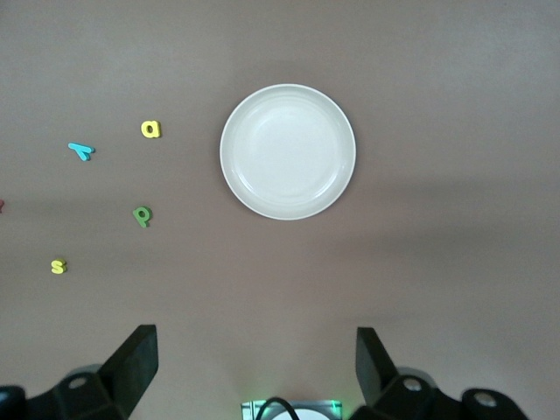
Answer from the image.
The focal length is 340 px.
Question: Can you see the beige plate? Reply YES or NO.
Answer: YES

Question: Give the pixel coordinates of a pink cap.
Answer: The camera can't see the pink cap from here.

